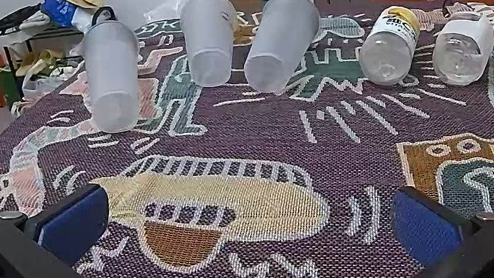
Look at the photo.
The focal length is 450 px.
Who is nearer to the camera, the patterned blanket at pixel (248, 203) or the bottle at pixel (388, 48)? the patterned blanket
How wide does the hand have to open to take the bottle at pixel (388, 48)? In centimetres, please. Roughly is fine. It's about 6 centimetres across.
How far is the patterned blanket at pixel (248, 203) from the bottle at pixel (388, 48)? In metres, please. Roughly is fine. 0.24 metres or so.
